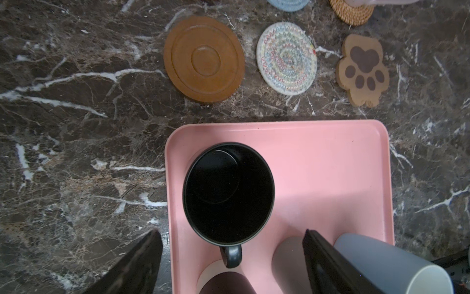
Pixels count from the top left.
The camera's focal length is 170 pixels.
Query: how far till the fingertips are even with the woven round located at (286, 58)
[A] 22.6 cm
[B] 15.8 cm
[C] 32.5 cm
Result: [A] 22.6 cm
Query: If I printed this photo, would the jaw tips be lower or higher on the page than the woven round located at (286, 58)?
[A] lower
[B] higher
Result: [A] lower
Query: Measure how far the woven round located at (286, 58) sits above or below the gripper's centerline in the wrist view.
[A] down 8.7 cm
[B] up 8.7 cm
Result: [B] up 8.7 cm
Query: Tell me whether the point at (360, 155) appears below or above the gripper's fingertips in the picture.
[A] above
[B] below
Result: [A] above
